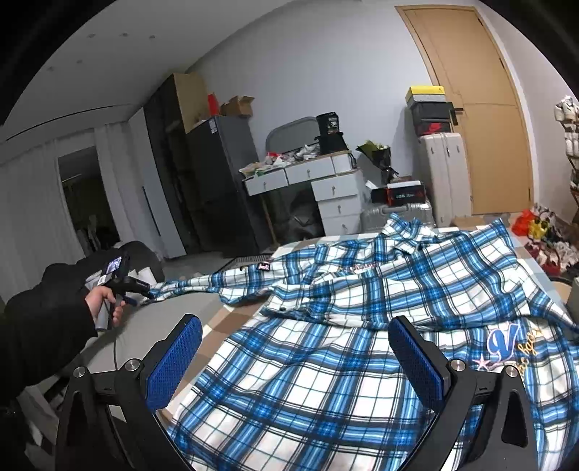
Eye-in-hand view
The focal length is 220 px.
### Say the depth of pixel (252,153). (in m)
Roughly 2.12 meters.

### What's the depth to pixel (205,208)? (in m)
Roughly 2.19 meters.

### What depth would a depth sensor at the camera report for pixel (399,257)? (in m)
Roughly 0.44 meters.

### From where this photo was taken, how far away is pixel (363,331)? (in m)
Roughly 0.30 meters.

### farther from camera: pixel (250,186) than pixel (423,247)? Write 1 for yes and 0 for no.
1

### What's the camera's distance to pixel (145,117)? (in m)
Roughly 2.09 meters.

